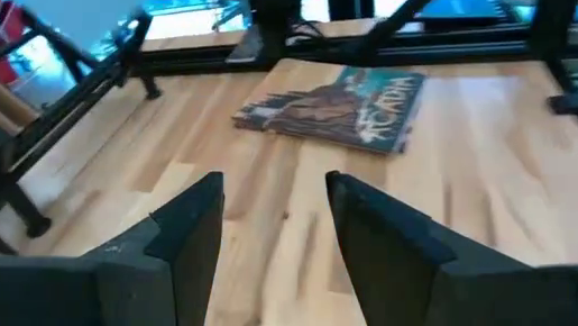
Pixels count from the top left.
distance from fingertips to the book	36.4 cm
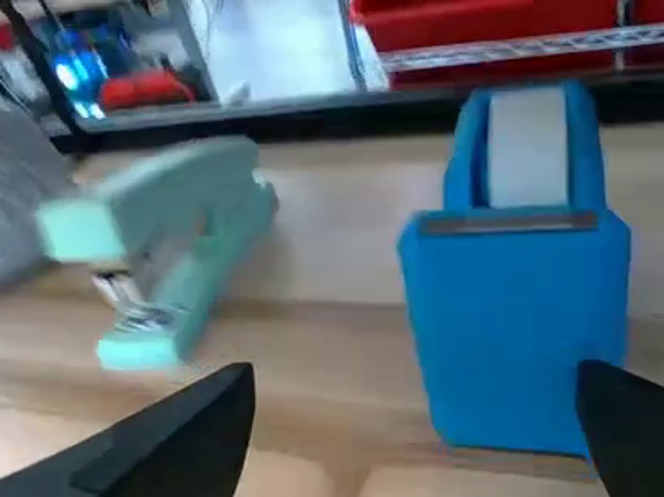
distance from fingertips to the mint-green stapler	12.3 cm
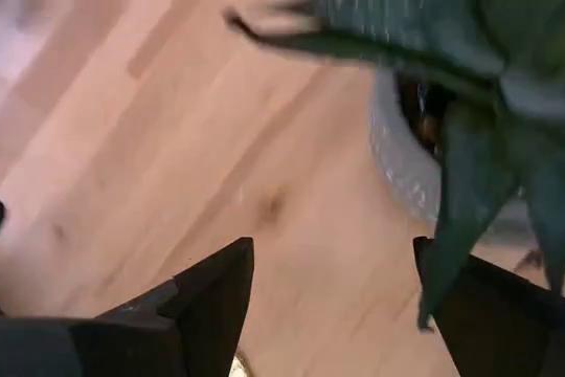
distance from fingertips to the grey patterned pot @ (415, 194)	6.0 cm
